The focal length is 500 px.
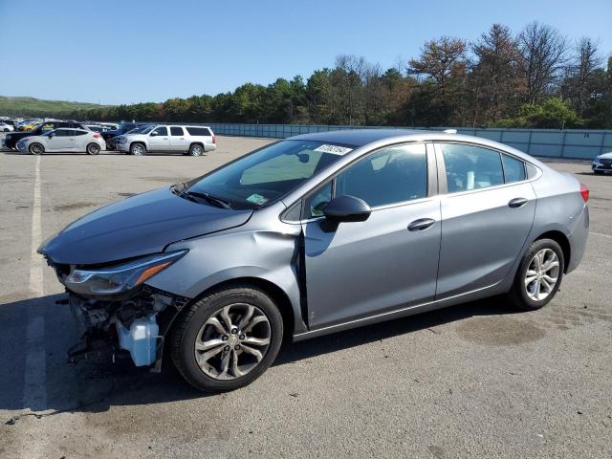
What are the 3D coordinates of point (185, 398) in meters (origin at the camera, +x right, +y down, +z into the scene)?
(-0.76, 1.06, 3.11)

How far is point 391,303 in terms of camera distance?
367cm

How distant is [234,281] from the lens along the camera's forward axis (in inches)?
121

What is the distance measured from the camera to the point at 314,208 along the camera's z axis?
3371mm

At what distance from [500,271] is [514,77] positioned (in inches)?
2235

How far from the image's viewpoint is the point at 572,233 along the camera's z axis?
4.66m

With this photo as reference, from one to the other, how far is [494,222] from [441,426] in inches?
74.4

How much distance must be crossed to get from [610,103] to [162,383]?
165 ft

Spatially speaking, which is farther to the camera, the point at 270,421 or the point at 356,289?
the point at 356,289

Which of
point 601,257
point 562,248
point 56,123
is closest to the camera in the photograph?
point 562,248

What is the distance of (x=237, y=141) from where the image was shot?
5756 cm

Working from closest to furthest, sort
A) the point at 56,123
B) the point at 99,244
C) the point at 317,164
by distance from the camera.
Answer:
the point at 99,244, the point at 317,164, the point at 56,123

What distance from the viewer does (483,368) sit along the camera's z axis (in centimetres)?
354

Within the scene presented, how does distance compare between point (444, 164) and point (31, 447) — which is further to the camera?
point (444, 164)

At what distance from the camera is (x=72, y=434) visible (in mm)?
2719

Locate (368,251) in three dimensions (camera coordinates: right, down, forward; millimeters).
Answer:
(435, 156, 3439)

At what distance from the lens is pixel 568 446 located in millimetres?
2684

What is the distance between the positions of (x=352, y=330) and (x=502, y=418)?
1489 millimetres

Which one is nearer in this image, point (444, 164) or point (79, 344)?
point (79, 344)

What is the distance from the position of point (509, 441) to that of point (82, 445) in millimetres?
2302

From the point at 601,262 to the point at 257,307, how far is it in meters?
5.16

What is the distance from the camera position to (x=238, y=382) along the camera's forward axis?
318 cm

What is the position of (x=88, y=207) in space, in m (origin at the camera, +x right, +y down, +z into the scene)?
(-4.37, -0.45, 9.95)
